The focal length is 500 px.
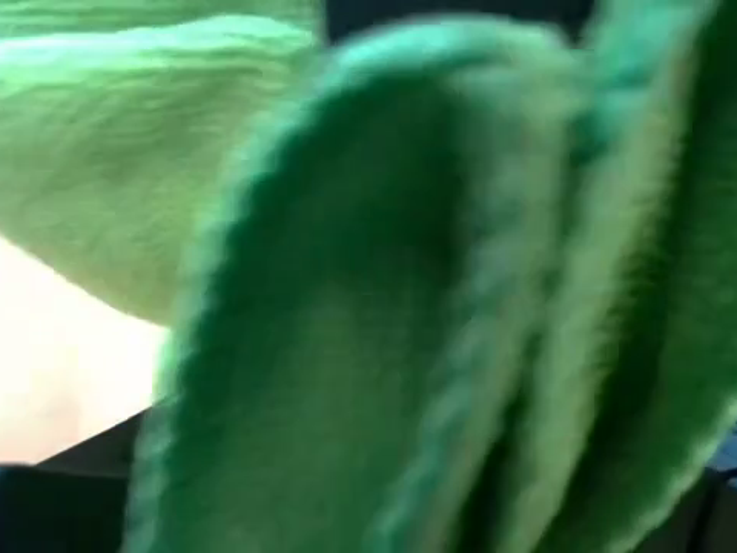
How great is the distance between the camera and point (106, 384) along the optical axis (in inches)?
11.88

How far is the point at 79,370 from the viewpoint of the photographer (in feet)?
0.97

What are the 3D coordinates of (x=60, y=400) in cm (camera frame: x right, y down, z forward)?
(-17.9, 7.2, 28.0)

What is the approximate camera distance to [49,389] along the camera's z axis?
278 mm

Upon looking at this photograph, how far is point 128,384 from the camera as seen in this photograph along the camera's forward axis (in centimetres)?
31.1

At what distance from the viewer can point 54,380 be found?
0.926 feet

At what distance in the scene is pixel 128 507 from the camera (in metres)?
0.05

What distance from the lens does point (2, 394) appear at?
0.26m

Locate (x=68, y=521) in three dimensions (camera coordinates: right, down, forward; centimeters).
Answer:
(-2.6, 2.1, 4.1)

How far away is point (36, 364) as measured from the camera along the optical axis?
0.28 meters

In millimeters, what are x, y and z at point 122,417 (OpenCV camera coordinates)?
(-153, 87, 300)

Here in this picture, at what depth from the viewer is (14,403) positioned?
263 millimetres
